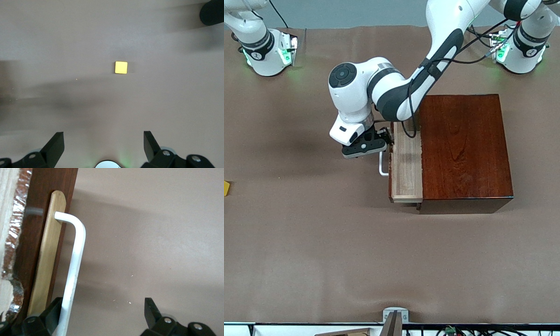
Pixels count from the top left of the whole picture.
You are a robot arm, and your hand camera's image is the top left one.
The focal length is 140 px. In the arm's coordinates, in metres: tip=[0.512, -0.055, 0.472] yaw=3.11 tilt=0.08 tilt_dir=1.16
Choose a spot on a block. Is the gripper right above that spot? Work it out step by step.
Block: at (121, 66)
Going straight down, the gripper lands at: (112, 77)
Gap right in the picture ≈ 0.039 m
Gap up in the picture ≈ 0.053 m
Picture right, in the arm's axes = (cos(yaw), sin(yaw)) = (cos(3.11), sin(3.11)) = (-1.000, 0.032)
Picture up, in the arm's axes = (-sin(yaw), cos(yaw)) = (-0.032, -1.000)
Move = gap right * picture right + gap up * picture up = 0.039 * (-1.000, 0.032) + 0.053 * (-0.032, -1.000) = (-0.041, -0.052) m
Target = tip + move = (0.512, -0.055) + (-0.041, -0.052) = (0.471, -0.107) m
Length of the move = sqrt((-0.041)^2 + (-0.052)^2) = 0.066 m
Lined up (within 0.02 m)? 0.066 >= 0.02, so no
